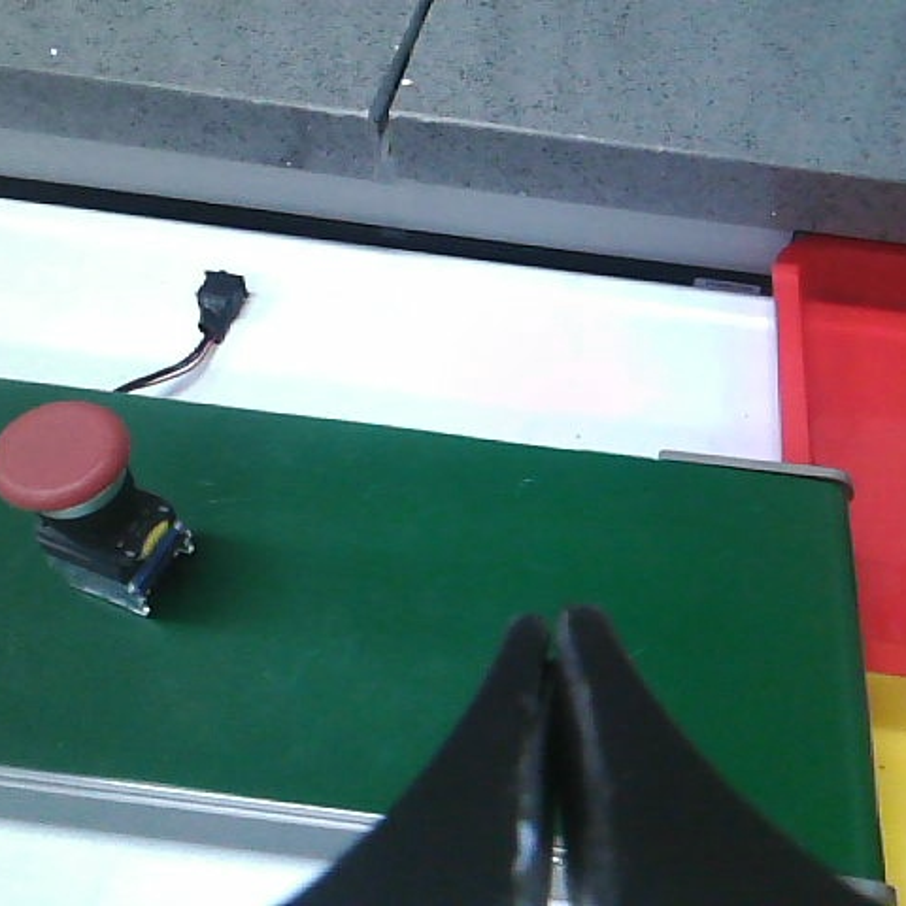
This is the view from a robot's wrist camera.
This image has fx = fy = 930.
From the tips of the fingers, how far forward along the approach axis is the red button at (x=65, y=452)? Give it in millimeters. Answer in JSON.
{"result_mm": 157}
Side offset from my fingertips to the red button at (x=65, y=452)? Give it in millimeters. Answer in JSON. Use signs: + is right.
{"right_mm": -146}
